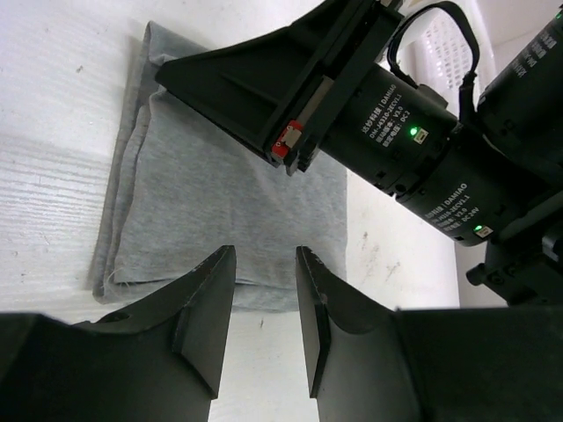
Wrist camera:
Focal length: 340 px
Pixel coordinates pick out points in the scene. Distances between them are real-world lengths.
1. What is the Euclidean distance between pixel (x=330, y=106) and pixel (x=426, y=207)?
About 7.7 centimeters apart.
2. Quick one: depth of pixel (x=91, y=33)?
20.2 centimeters.
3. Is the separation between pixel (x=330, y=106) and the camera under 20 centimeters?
yes
